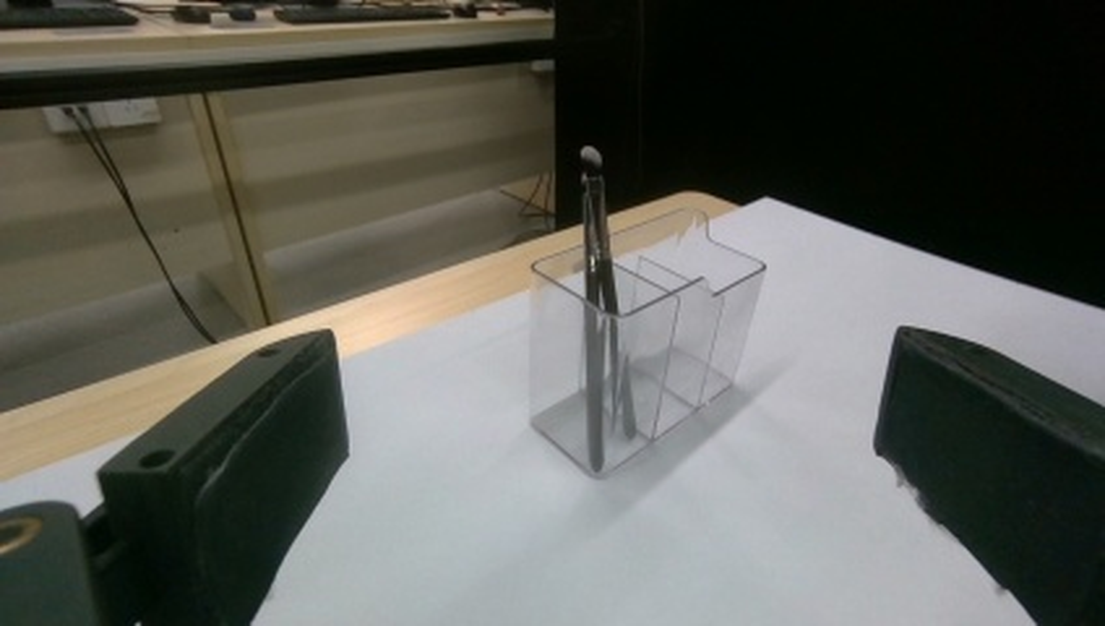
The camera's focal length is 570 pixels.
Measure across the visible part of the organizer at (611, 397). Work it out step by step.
True size ≈ 14.6 cm
Edges: (530, 398), (736, 251)
Size in pixels = √((736 − 530)² + (398 − 251)²) = 253 px
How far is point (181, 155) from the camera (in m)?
1.167
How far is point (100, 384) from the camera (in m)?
0.366
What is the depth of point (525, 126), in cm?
176.4
